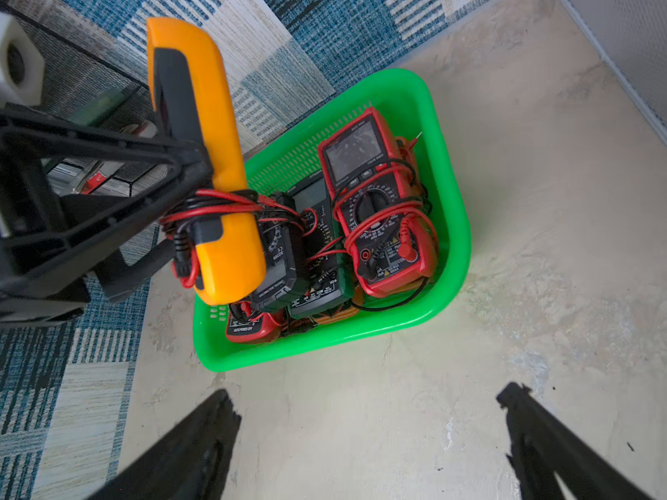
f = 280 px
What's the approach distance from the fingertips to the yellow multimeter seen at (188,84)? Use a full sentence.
The yellow multimeter seen at (188,84) lies ahead of the gripper tips, along the gripper axis, by 109 mm.

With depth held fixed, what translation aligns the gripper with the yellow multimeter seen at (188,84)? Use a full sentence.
The end effector points straight at the yellow multimeter seen at (188,84) after shifting 99 mm to the left and 94 mm up.

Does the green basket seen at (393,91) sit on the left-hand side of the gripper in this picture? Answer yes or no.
no

